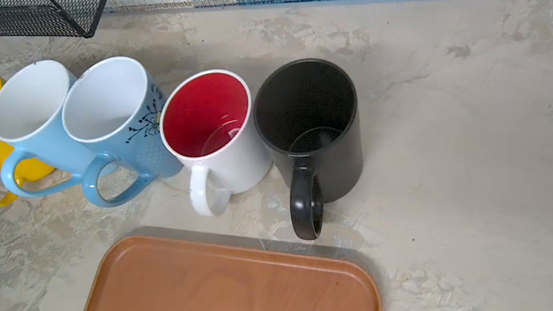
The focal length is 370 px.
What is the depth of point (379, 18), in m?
0.414
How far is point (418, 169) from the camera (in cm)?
33.8
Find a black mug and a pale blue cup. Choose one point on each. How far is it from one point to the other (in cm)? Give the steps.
Black mug: pixel (306, 107), depth: about 33.6 cm
Pale blue cup: pixel (115, 100), depth: about 35.7 cm
Difference across the image: about 18.6 cm
Depth difference = 35.7 - 33.6 = 2.1 cm
Distance = sqrt(difference across the image^2 + depth difference^2) = sqrt(18.6^2 + 2.1^2) = 18.7 cm
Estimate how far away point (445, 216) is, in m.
0.316
